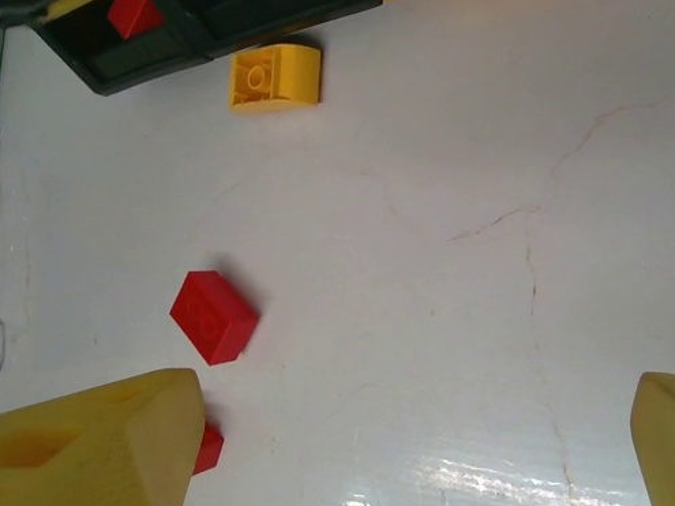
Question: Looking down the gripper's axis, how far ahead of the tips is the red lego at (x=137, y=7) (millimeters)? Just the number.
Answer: 294

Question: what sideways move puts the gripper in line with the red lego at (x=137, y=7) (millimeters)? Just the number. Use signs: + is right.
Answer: -181

